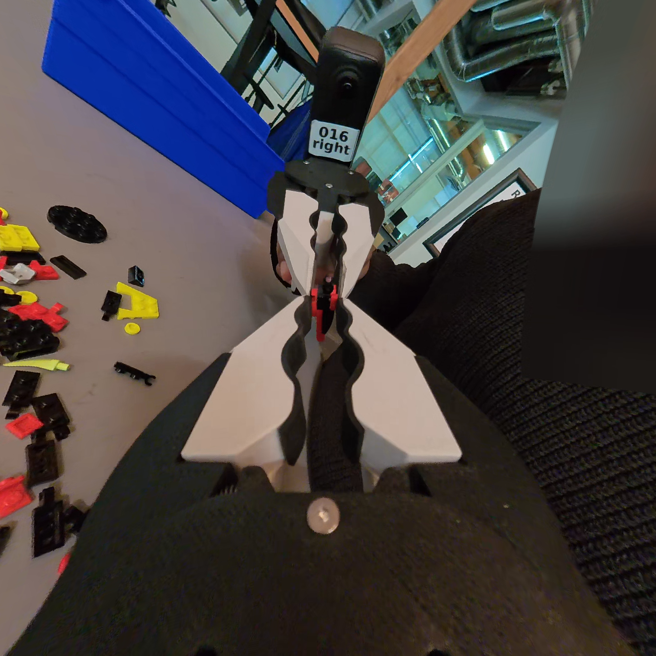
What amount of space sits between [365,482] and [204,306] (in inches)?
7.58

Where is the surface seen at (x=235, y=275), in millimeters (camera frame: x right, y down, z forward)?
(-106, -59, 313)

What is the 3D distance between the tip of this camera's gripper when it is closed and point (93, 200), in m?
0.222

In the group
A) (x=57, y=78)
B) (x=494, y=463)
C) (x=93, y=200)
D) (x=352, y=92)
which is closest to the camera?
(x=494, y=463)

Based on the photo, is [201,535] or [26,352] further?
[26,352]

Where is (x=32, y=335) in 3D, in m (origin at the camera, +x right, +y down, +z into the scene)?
(-0.142, 0.004, 0.132)

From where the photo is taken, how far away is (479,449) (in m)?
0.066

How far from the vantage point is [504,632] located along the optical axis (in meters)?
0.038

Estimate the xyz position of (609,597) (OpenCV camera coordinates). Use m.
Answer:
(0.114, 0.109, 0.112)

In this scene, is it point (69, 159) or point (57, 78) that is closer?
point (69, 159)

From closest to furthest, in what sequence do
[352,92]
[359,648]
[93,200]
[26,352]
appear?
[359,648] < [26,352] < [352,92] < [93,200]

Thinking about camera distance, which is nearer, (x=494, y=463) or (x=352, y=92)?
(x=494, y=463)

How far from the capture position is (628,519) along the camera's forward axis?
0.383 ft

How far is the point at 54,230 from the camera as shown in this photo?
18.2 cm

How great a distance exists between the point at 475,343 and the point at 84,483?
0.240 m

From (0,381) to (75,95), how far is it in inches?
13.76

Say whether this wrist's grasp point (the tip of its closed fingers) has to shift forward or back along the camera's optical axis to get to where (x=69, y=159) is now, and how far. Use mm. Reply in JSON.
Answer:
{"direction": "forward", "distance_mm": 78}

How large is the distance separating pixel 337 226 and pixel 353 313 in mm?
114

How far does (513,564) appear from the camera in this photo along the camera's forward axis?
1.75 inches

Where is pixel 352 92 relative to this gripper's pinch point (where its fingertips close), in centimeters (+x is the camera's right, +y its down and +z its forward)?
(1.7, -15.6, 4.6)

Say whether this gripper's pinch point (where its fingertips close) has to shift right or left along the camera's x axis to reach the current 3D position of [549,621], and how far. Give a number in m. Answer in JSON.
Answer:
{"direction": "right", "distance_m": 0.031}

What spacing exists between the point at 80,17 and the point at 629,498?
1.728 feet

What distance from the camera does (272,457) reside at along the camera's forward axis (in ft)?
0.222

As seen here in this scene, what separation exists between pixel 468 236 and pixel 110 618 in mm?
344

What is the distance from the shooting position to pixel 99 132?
0.937 feet

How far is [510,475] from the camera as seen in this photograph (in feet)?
0.198

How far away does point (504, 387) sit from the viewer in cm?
17.3
